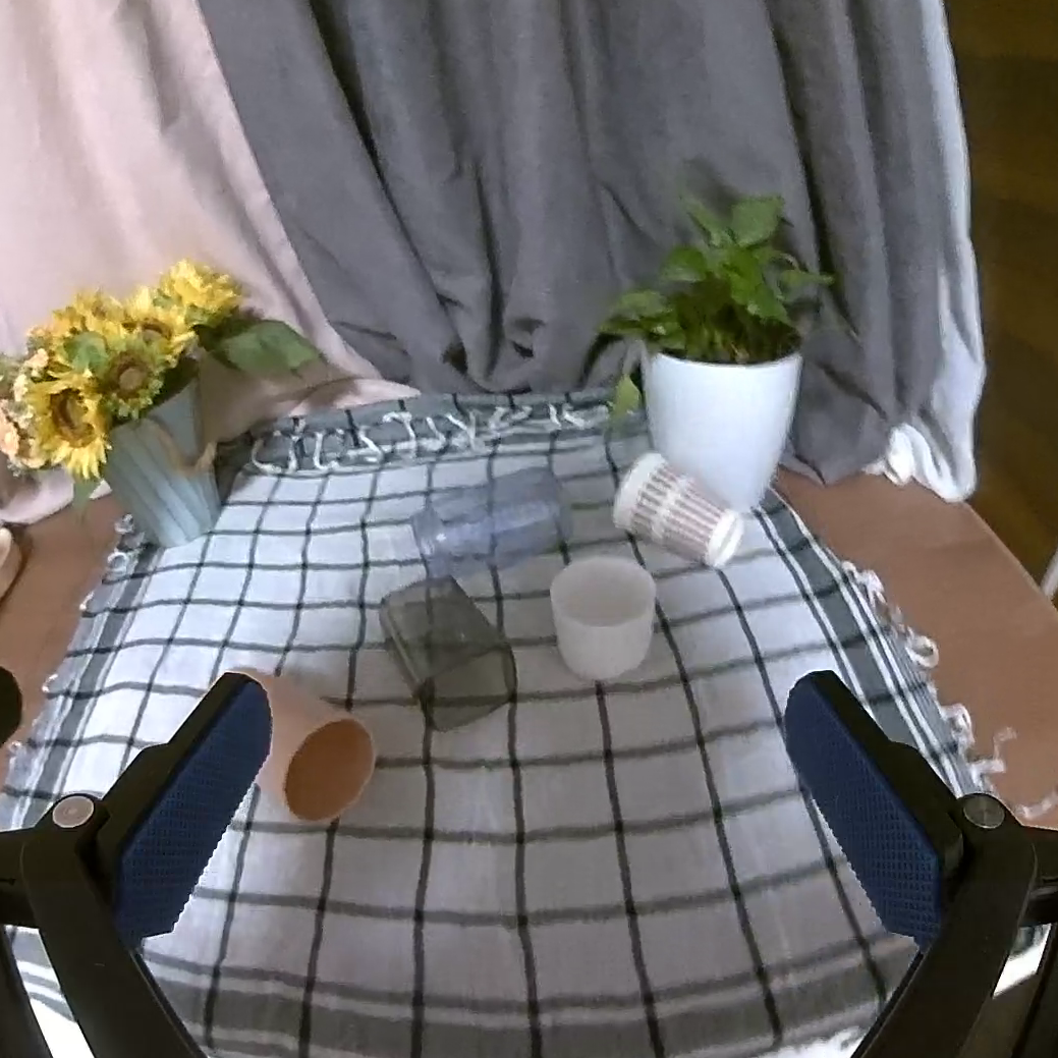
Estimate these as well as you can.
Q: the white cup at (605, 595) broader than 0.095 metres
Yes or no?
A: No.
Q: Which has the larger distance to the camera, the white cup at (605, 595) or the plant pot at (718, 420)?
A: The plant pot.
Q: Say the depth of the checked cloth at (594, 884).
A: 0.296 metres.
